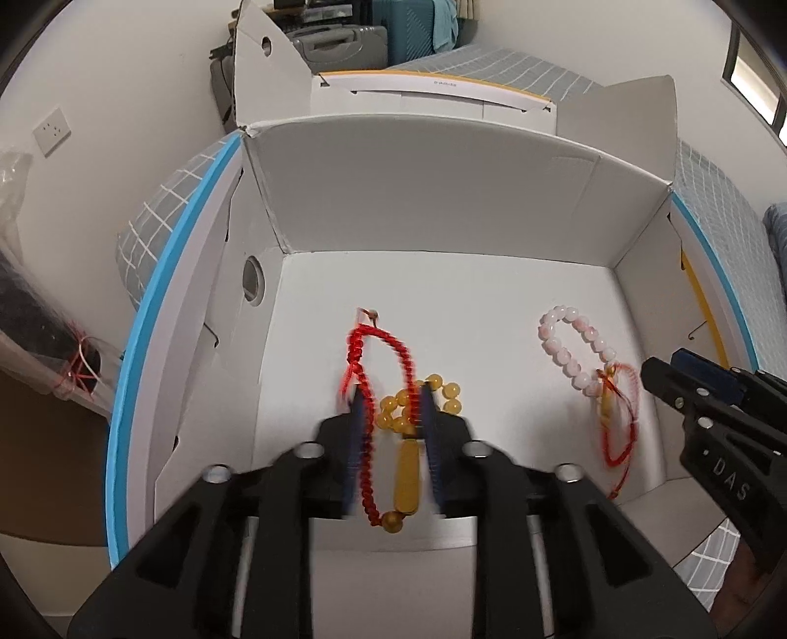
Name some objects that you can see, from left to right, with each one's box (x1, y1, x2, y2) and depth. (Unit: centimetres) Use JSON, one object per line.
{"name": "white cardboard box", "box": [107, 0, 750, 637], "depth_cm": 21.1}
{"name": "pink bead bracelet", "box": [538, 306, 617, 397], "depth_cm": 19.2}

